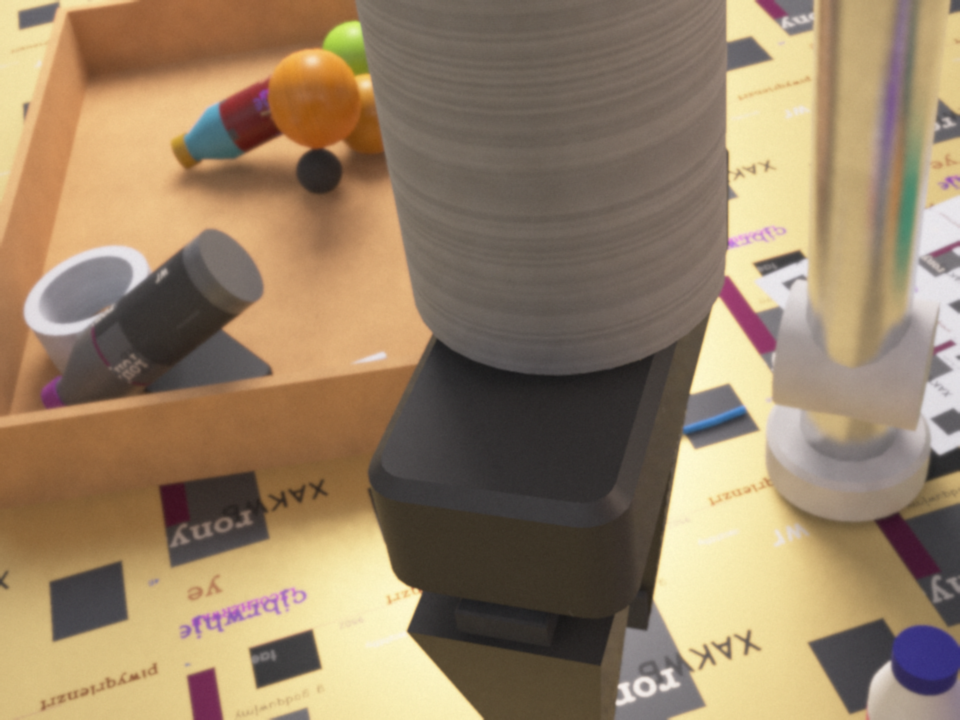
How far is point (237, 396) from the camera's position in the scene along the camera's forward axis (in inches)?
34.18

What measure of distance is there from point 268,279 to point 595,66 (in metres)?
0.903

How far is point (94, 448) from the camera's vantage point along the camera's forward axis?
0.887 metres

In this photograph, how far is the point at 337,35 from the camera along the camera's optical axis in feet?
3.997

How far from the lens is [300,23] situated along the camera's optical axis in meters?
1.336

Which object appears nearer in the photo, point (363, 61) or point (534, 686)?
point (534, 686)

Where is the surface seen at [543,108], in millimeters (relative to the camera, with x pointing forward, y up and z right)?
(187, 36, 9)

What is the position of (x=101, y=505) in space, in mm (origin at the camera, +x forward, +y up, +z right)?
(908, -100, -259)

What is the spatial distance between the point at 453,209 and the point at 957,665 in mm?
479

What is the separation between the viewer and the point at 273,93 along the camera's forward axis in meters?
1.067

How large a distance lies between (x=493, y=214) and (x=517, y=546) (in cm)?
5.3

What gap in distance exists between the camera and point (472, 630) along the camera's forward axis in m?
0.228

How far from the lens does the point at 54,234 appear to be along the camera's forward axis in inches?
45.23

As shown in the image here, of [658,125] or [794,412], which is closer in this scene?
[658,125]

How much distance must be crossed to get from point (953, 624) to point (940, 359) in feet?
0.735

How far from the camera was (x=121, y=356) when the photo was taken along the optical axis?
0.892 meters

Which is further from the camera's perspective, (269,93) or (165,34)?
(165,34)
